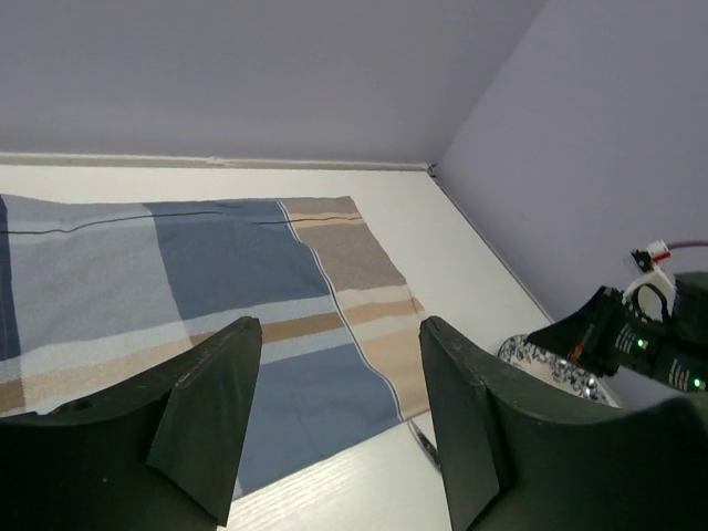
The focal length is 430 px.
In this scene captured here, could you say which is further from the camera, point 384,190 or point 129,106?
point 384,190

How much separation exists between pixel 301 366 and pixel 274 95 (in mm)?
435

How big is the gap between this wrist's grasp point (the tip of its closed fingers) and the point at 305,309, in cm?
43.9

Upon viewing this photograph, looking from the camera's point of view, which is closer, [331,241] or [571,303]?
[331,241]

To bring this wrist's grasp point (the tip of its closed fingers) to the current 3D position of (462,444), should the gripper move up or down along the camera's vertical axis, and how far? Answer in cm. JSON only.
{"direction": "down", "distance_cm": 1.9}

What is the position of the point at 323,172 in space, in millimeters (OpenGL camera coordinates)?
(-64, 191, -828)

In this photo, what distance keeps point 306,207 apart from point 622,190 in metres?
0.546

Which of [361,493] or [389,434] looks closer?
[361,493]

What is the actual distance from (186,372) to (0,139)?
2.124 ft

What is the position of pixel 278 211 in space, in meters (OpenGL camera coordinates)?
(-0.126, 0.095, -0.689)

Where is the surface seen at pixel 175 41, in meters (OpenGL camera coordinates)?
(-0.235, 0.298, -0.554)

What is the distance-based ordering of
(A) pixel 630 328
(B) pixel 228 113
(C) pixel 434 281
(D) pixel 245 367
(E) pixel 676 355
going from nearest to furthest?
(D) pixel 245 367, (E) pixel 676 355, (A) pixel 630 328, (B) pixel 228 113, (C) pixel 434 281

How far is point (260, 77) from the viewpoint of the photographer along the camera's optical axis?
2.140 ft

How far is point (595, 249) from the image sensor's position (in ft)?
2.593

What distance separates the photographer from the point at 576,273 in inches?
32.37

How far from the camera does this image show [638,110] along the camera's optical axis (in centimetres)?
70.9

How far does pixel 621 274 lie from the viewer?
761 millimetres

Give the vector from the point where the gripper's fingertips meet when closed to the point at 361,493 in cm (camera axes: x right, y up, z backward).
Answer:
(1.0, -21.8, -30.5)

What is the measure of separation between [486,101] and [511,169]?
0.164 metres

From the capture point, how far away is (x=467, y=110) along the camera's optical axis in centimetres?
94.8

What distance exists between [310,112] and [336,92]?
57 mm

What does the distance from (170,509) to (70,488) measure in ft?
0.088

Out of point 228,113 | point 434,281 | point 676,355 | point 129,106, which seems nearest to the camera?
point 676,355

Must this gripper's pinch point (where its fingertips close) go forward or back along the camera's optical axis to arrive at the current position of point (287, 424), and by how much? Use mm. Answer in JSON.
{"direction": "forward", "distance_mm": 318}

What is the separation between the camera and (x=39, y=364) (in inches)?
15.87

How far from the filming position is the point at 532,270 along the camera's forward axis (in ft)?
2.929

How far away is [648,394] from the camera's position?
2.435ft
